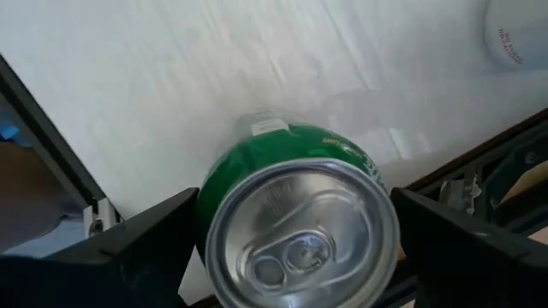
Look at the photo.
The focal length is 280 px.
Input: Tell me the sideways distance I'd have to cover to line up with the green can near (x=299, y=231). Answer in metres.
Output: 0.003 m left
